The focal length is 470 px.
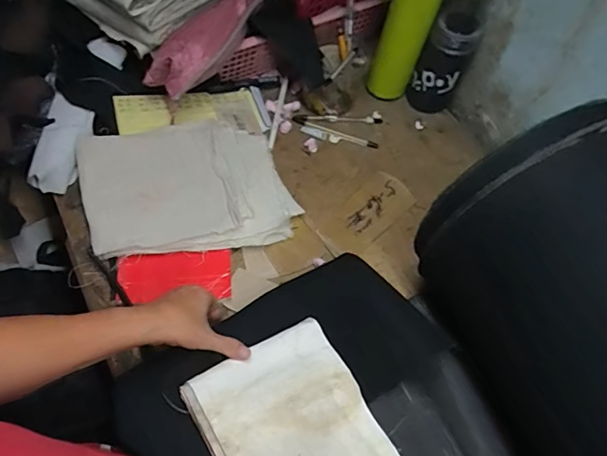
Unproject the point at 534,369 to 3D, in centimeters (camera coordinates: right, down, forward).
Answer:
(24.7, 15.6, 53.6)

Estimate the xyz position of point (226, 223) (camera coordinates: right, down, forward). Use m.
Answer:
(-0.103, -0.005, 0.608)

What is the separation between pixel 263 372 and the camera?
1.586 feet

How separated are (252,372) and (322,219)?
10.30 inches

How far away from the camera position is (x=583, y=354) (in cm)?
51.9

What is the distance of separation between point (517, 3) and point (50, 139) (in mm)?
638

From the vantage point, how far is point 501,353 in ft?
1.775

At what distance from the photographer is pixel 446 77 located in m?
0.741

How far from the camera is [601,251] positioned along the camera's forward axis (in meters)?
0.498

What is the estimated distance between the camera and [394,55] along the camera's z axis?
29.33 inches

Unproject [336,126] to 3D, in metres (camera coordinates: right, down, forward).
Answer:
(0.045, -0.154, 0.765)

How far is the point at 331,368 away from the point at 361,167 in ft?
1.103

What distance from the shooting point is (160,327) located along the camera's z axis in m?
0.426

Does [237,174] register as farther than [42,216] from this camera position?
No

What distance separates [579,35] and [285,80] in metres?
0.381

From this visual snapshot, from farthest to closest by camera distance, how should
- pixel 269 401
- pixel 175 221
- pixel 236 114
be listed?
1. pixel 236 114
2. pixel 175 221
3. pixel 269 401

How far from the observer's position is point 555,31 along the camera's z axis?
0.639 metres

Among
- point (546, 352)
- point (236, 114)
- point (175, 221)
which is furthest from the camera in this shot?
point (236, 114)

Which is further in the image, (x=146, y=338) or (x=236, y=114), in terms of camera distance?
(x=236, y=114)

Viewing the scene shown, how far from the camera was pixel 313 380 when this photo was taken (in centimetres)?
48.8

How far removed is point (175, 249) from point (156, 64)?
0.822 ft

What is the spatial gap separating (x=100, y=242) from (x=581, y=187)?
0.525 m

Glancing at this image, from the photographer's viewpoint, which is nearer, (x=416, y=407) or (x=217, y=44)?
(x=416, y=407)
